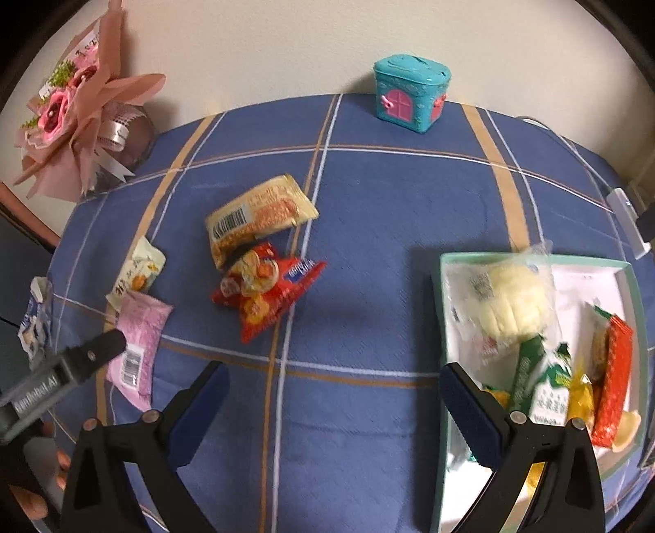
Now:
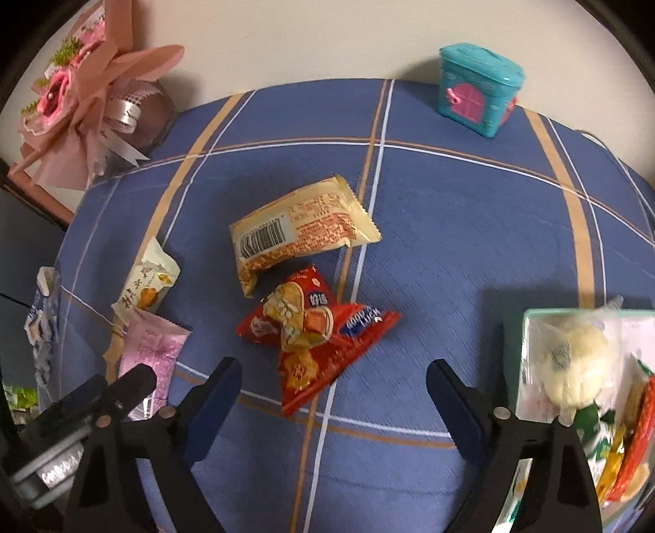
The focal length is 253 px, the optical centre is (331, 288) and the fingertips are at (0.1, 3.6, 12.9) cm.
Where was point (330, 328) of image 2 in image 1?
[276, 275]
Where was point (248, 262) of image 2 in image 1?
[219, 241]
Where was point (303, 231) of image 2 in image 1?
[258, 214]
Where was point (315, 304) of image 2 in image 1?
[267, 262]
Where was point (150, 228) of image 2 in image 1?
[138, 231]
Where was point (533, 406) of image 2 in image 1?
[473, 345]
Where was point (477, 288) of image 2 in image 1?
[405, 248]
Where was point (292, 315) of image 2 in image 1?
[248, 267]
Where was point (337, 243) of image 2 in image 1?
[285, 222]
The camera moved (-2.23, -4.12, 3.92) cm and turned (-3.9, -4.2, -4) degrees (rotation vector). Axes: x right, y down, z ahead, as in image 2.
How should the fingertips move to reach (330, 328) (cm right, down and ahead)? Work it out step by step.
Same point in image 1: (276, 275)
Lens distortion: small
Corrected for the turn = (276, 275) rotated by (3.9, 4.2, 4) degrees = (296, 255)
Disparity in y = 255 - 328 = -73 px
Pixels from centre = 255 - 288 = -33 px
Depth = (focal length * move down - pixels from centre * move ahead) / disparity = (253 * (-4.12) - (-33) * 3.92) / (-73) = (-1042.36 - (-129.36)) / (-73) = -913 / (-73) = 12.5 cm
Right of the camera = (x - centre x) * depth / focal length = (330 - 331) * 12.5 / 253 = 0.0 cm
Down from the camera = (y - centre y) * depth / focal length = (328 - 288) * 12.5 / 253 = 2.0 cm
Offset = (right, down, depth) - fingertips = (0.0, 2.0, 12.5) - (0.1, 3.6, 12.9) = (-0.1, -1.6, -0.4) cm
Would the fingertips close on that exact spot? maybe
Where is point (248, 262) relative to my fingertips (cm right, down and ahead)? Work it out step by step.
Same point in image 1: (219, 241)
Lens distortion: too large to triangulate
Depth by eye ~ 15.6 cm
Right of the camera ~ -5.3 cm
Down from the camera ~ -1.7 cm
Offset = (right, down, depth) - fingertips = (-5.3, -1.7, 15.6) - (0.1, 3.6, 12.9) = (-5.4, -5.3, 2.7) cm
Would the fingertips close on that exact spot? no
